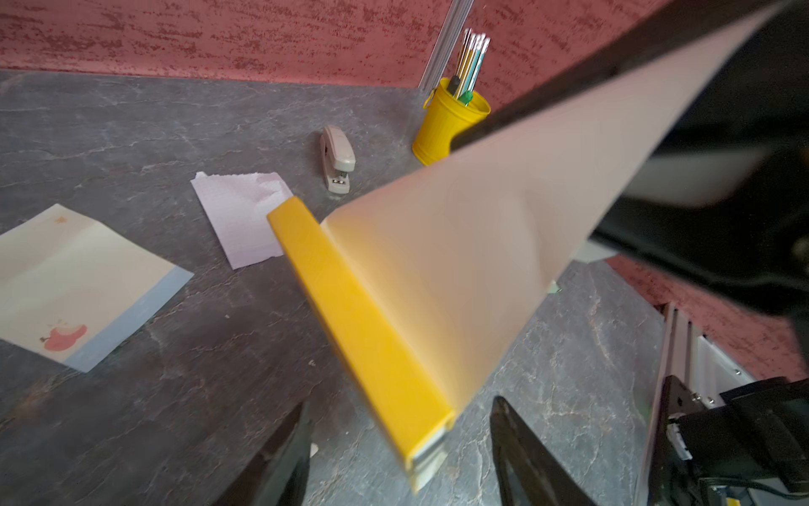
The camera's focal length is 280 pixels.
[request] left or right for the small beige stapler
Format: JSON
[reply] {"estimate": "left"}
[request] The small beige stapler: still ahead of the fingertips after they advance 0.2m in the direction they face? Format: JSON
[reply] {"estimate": true}
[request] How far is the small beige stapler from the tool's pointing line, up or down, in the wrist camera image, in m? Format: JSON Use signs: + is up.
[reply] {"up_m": 0.033}
